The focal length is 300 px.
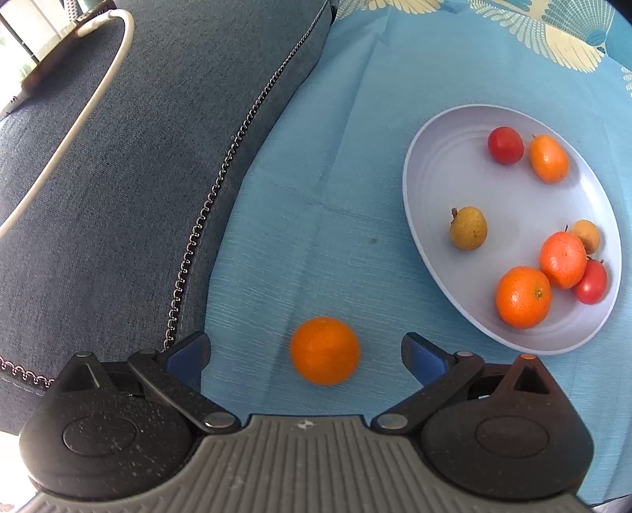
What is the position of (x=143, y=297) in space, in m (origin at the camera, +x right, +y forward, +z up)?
(-0.086, 0.137, -0.017)

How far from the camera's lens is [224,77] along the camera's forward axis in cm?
16.2

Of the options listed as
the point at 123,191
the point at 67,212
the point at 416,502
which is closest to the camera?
the point at 416,502

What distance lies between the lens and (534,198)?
0.567ft

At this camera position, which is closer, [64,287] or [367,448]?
[367,448]

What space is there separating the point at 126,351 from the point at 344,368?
4.45 inches

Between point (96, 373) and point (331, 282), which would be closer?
point (96, 373)

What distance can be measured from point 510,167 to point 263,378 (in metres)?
0.235

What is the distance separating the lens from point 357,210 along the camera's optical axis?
7.64 inches

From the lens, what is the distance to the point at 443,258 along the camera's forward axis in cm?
16.7

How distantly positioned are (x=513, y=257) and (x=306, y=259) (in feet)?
0.467

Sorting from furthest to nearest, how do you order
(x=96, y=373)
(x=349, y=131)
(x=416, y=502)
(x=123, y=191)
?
(x=349, y=131), (x=123, y=191), (x=96, y=373), (x=416, y=502)

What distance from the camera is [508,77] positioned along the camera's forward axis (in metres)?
0.219

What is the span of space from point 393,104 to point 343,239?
136 mm

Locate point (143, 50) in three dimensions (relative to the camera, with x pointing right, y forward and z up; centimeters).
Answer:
(-8.8, 10.7, 11.4)

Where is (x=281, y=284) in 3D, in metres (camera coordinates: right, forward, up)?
(-0.016, 0.178, -0.012)

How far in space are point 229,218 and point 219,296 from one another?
0.052m

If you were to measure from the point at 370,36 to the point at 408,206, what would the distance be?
23.7cm

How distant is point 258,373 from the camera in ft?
0.526

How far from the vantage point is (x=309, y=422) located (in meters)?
0.061

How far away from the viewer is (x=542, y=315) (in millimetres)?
130

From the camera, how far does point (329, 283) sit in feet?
0.596

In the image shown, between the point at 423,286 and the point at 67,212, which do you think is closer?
the point at 67,212
